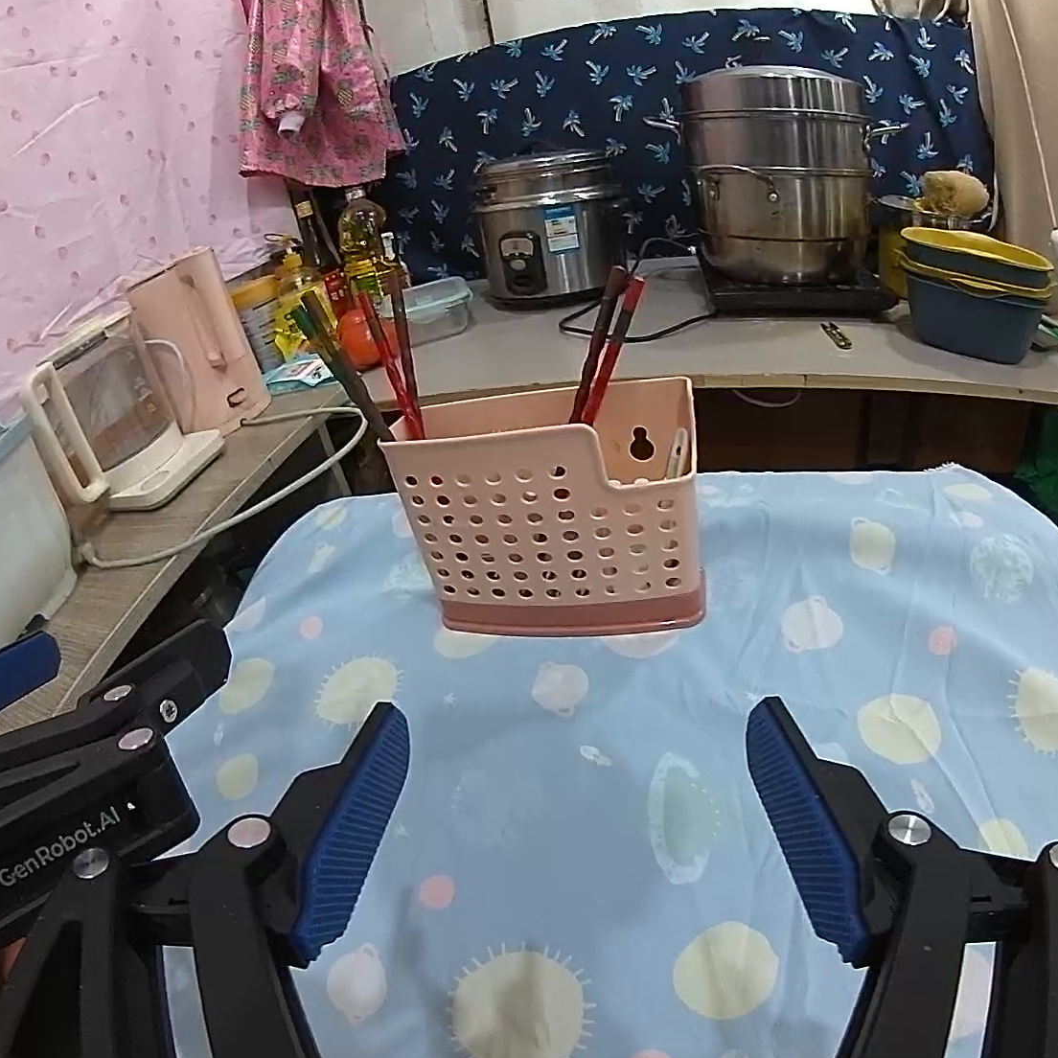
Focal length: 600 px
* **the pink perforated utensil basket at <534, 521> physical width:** 0.177 meters
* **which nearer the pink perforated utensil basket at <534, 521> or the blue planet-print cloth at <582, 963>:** The blue planet-print cloth
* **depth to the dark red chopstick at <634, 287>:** 0.311 meters
